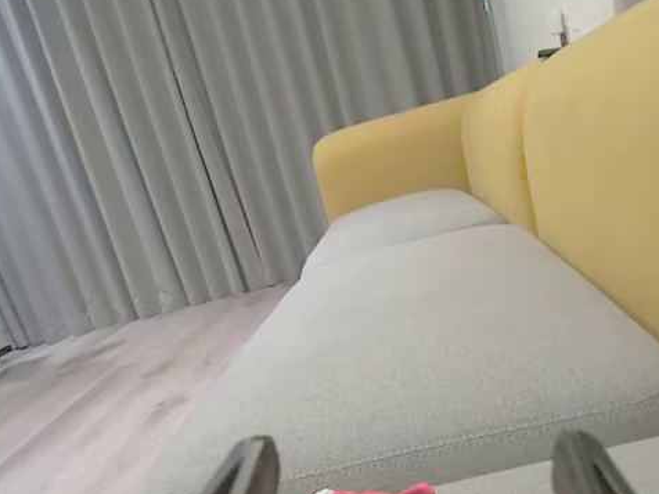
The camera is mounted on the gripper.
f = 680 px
> Assess if the point at (x=152, y=85) is at a larger distance from the camera than the point at (x=510, y=92).
a: No b: Yes
b
> Camera-to-point at (x=4, y=483) range?
a: 1.1 meters b: 1.8 meters
b
> How far is it from the point at (x=195, y=18) over to the point at (x=4, y=483)?
a: 1.0 meters b: 2.5 meters c: 0.7 meters d: 1.6 meters
b
